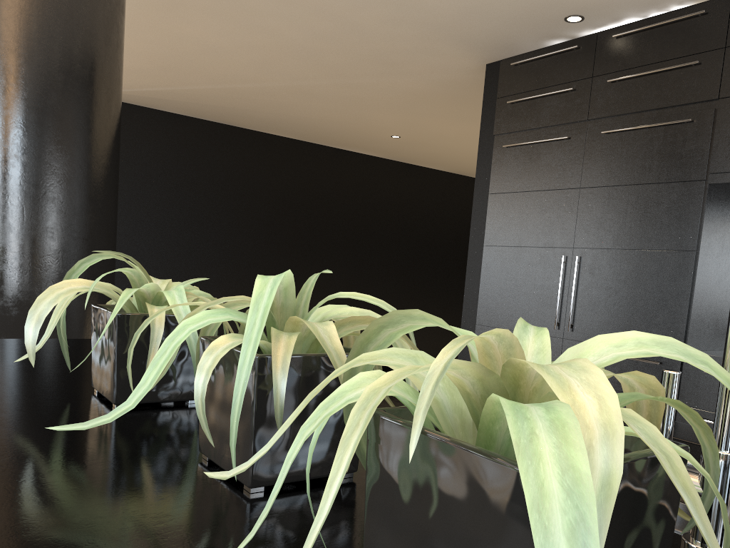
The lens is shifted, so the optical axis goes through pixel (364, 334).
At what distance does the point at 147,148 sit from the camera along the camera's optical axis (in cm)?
632

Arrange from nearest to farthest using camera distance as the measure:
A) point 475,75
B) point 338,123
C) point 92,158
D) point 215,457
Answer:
point 215,457, point 92,158, point 475,75, point 338,123

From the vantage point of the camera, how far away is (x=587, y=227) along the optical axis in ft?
11.7

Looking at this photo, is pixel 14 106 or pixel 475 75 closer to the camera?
pixel 14 106

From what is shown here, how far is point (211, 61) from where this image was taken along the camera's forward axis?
4649 mm

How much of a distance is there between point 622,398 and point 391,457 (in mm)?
165

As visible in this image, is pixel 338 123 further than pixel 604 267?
Yes

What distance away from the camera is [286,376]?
61 cm

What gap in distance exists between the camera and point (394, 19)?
3596 millimetres

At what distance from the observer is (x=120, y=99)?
9.38 ft

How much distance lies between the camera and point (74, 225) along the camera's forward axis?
2556 mm

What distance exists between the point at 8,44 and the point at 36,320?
6.28 ft

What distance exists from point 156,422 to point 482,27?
3.43 m

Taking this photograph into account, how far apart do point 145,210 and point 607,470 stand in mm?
6661

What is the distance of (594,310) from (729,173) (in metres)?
0.95

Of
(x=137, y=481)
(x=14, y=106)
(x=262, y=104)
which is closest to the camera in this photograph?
(x=137, y=481)

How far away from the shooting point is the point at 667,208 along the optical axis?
319cm

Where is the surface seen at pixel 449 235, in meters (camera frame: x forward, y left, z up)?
(8.88, -1.19, 1.40)

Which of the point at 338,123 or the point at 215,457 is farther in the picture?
the point at 338,123

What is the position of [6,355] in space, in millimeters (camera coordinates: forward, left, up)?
(1331, 759, -45)

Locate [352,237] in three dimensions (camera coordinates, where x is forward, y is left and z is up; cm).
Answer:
(792, 16, 121)

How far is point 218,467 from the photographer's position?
0.73 m

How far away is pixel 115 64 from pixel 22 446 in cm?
246
